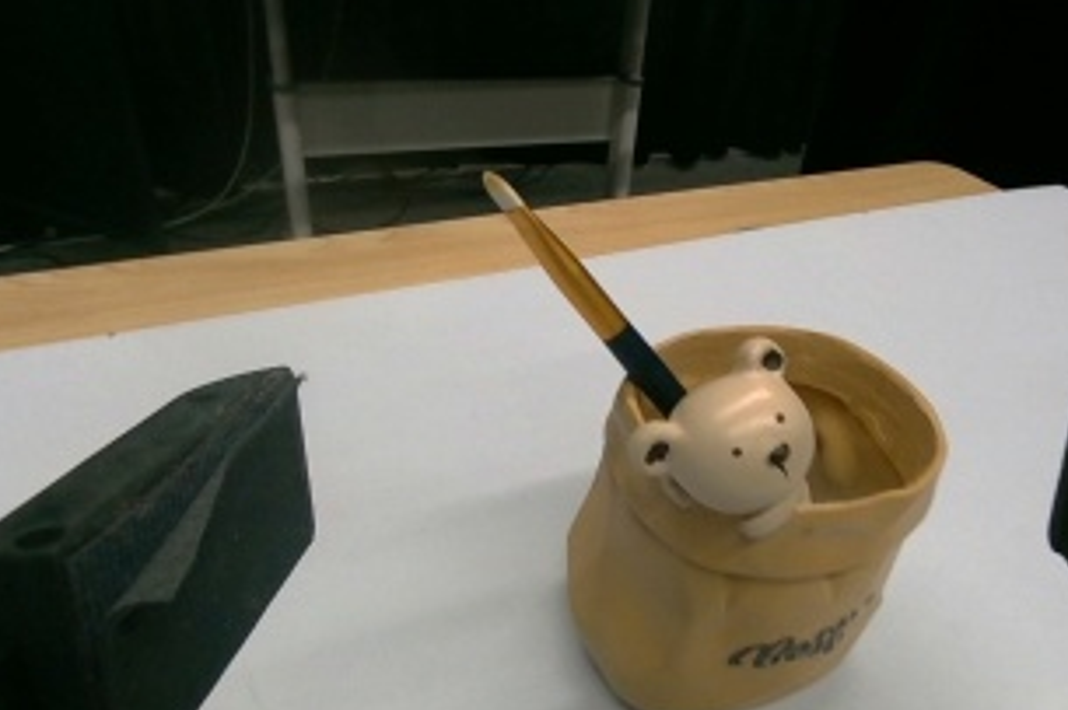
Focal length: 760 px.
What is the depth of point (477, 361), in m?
0.309
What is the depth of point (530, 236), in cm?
15.6
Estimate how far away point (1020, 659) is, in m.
0.218
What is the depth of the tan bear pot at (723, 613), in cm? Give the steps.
Physical size ≈ 7.2 cm
Opposite edges: (596, 477), (888, 575)
Size in the image = √((888 − 596)² + (575 − 477)²) = 308 px
Distance = focal length × physical size / size in the image = 760 × 7.2 / 308 = 17.8 cm
